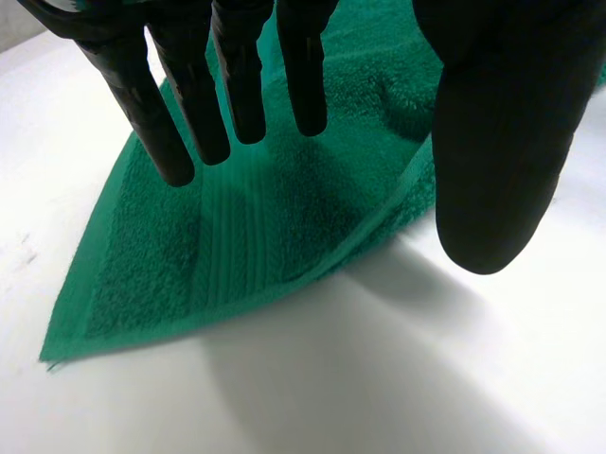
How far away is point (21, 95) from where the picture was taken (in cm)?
40.3

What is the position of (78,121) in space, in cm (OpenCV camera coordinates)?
(-19.5, -9.4, 31.8)

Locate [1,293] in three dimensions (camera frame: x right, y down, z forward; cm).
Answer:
(-17.5, 3.7, 21.3)

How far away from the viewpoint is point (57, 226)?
23.4 centimetres

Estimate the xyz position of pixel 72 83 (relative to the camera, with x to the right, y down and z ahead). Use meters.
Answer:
(-0.239, -0.152, 0.381)

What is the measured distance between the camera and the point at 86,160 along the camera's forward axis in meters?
0.273

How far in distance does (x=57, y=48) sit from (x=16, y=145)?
0.257m

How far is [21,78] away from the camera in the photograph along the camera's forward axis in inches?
17.47

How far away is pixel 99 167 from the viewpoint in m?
0.262

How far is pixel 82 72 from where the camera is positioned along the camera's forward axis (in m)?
0.396

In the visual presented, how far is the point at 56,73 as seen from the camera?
1.383ft

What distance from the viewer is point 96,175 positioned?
0.845ft

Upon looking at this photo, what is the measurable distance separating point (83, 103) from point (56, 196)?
13.2cm

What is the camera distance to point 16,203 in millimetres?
258
